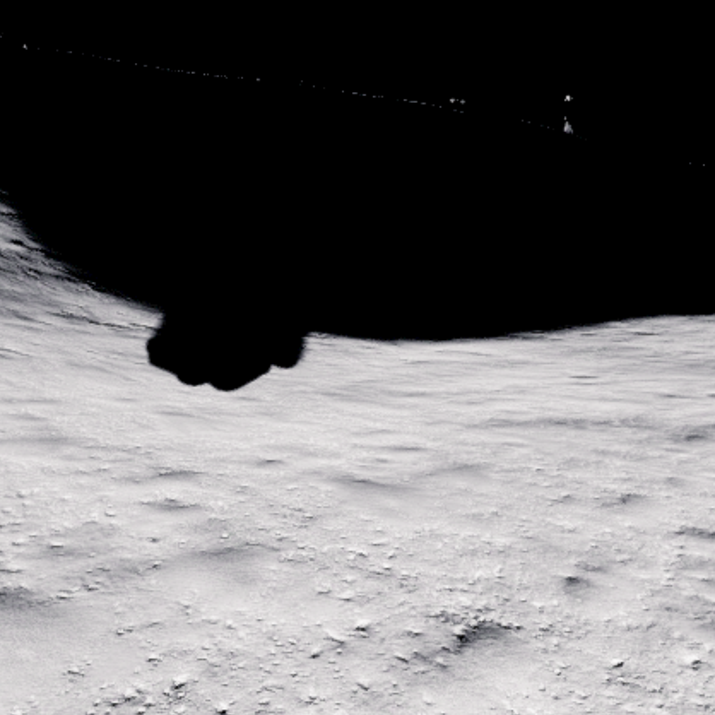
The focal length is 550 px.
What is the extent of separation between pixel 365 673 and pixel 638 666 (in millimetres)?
1916

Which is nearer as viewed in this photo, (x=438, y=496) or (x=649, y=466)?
(x=438, y=496)

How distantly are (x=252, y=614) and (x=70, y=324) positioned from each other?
15.0 meters

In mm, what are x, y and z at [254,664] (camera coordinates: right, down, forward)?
(-661, 1965, 3389)

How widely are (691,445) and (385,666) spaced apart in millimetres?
8533

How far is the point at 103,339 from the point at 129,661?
13.4 metres

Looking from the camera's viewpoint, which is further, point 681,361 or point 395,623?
point 681,361

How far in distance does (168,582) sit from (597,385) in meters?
13.4

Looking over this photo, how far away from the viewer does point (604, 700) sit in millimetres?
3379

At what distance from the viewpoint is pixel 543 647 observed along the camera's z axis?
3882 millimetres

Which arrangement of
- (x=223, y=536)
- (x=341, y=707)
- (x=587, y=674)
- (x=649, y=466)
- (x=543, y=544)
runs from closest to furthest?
(x=341, y=707), (x=587, y=674), (x=223, y=536), (x=543, y=544), (x=649, y=466)

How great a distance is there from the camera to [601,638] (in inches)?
159

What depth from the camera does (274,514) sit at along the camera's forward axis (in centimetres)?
563

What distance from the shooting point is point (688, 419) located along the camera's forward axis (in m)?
11.6

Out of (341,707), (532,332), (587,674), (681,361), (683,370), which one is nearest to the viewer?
(341,707)

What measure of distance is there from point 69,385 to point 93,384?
20.3 inches

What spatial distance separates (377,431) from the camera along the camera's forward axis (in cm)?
976

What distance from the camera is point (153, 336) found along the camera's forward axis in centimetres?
1674

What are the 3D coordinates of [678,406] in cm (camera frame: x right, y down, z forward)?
(734, 117, 1274)

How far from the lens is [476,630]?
3998mm

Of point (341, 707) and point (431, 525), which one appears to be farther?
point (431, 525)

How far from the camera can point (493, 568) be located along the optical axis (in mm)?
4947

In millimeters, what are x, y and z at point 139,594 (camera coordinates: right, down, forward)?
(-1639, 1789, 3989)
